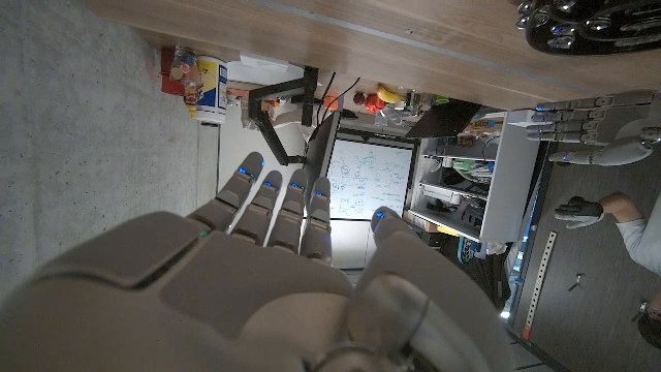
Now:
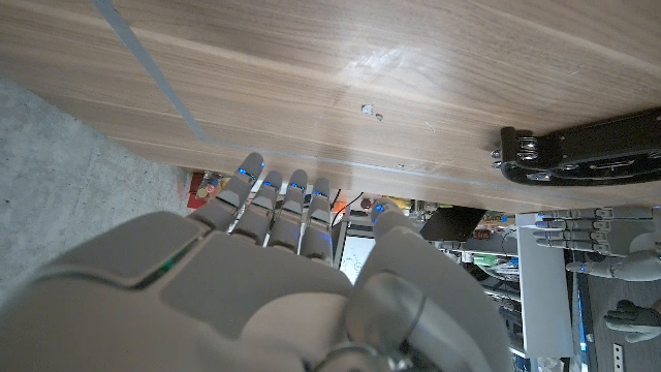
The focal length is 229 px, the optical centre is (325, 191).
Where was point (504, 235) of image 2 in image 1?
[487, 141]
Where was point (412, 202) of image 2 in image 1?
[408, 95]
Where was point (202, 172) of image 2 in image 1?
[173, 46]
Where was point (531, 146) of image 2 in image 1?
out of view
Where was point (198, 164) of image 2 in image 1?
[165, 26]
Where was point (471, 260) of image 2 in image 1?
[451, 165]
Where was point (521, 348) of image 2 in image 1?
[477, 236]
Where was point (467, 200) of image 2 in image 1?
[466, 91]
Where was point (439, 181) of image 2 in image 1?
[446, 59]
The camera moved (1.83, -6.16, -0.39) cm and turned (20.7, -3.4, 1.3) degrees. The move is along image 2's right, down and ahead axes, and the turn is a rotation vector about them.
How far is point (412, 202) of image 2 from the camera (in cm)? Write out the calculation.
Same point in image 1: (408, 95)
Lens distortion: small, but non-square pixels can throw off triangulation
Estimated depth ≈ 99.2 cm
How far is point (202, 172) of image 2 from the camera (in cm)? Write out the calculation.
Same point in image 1: (173, 46)
Lens distortion: small, but non-square pixels can throw off triangulation
Estimated depth ≈ 93.1 cm
